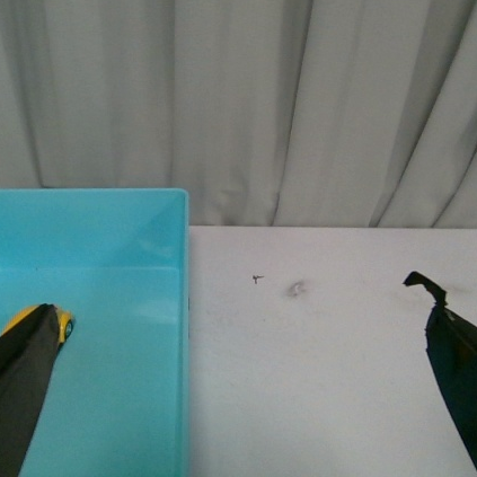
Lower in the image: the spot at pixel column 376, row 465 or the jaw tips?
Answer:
The spot at pixel column 376, row 465.
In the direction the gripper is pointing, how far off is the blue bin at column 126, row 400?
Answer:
Approximately 17.1 cm.
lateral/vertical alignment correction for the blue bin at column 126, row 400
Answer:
Left 6.4 cm and down 25.7 cm.
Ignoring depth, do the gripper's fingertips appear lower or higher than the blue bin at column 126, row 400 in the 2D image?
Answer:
Higher.
